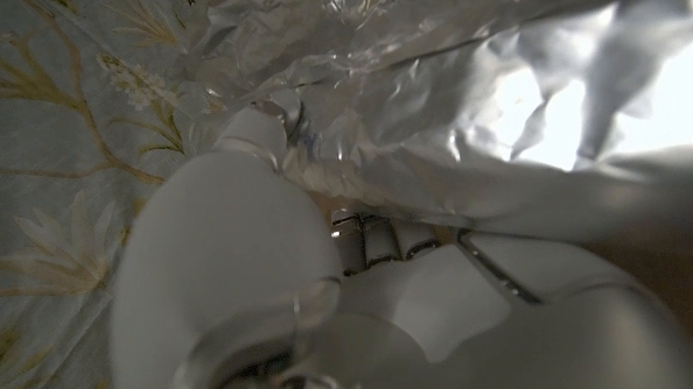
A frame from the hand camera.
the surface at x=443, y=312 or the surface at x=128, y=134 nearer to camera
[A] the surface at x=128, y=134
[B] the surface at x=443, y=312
B
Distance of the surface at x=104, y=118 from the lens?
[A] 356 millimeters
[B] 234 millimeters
A
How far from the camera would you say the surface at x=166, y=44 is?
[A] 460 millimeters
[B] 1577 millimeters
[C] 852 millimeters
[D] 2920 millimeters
A
